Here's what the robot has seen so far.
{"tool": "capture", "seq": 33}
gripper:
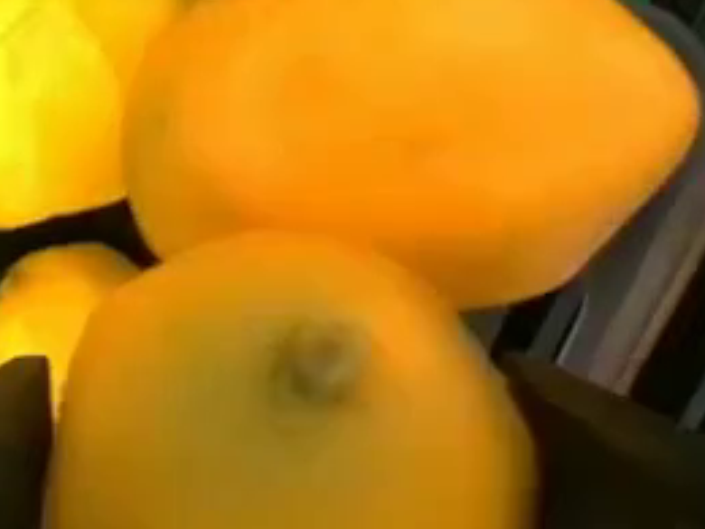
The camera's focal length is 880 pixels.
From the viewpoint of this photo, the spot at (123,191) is 14.5cm away.
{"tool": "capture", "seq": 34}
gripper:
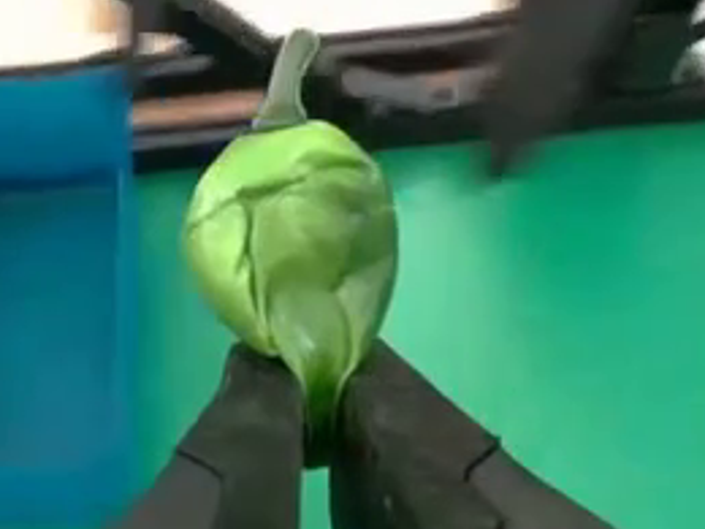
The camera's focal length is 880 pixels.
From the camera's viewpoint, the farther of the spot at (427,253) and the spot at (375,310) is the spot at (427,253).
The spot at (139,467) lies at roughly 33.4cm from the camera.
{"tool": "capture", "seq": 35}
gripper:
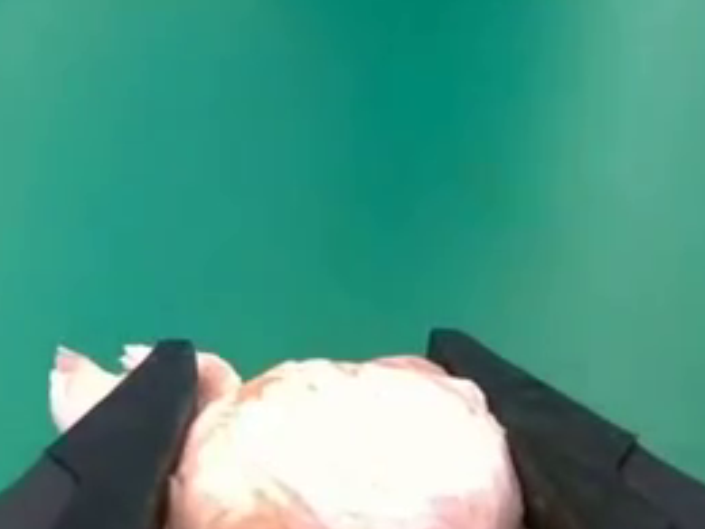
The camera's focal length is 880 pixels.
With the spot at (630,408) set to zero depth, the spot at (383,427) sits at -13.4cm.
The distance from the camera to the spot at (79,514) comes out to 6.2cm.
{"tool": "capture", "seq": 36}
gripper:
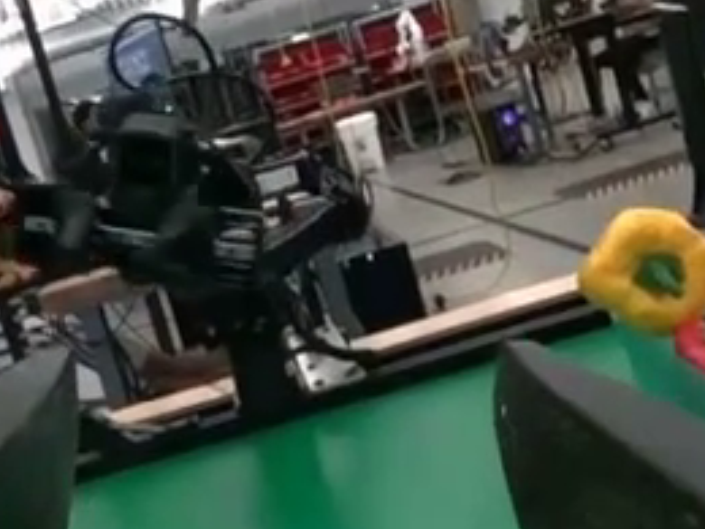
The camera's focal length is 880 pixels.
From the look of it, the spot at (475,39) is 507.9cm from the camera.
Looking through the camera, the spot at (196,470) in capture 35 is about 7.5cm away.
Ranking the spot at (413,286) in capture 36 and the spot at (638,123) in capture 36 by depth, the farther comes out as the spot at (638,123) in capture 36.
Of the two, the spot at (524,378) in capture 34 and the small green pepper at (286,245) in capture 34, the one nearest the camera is the small green pepper at (286,245) in capture 34.
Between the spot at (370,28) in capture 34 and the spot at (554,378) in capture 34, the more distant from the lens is the spot at (370,28) in capture 34.
